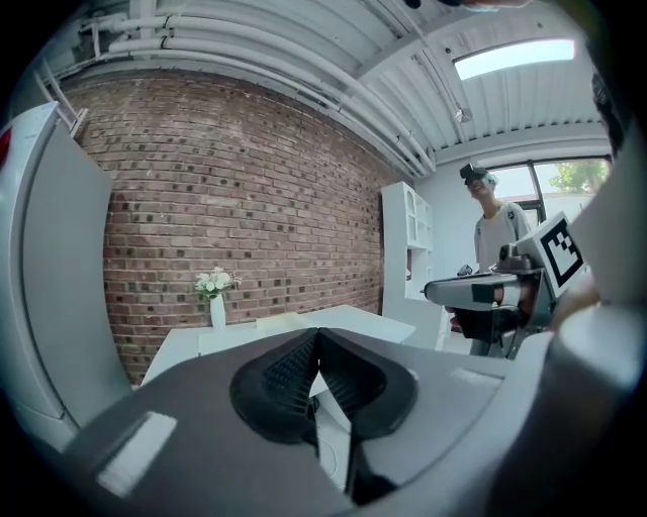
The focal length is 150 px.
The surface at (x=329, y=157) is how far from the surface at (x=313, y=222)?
64.4 centimeters

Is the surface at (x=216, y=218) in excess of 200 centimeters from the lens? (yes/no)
No

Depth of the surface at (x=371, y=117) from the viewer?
117.6 centimeters

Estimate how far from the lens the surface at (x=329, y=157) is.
119.7 centimeters

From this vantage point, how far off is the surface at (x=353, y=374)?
6.6 centimeters

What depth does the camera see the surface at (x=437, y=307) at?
109.6 centimeters

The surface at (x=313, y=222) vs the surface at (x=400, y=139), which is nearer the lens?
The surface at (x=313, y=222)

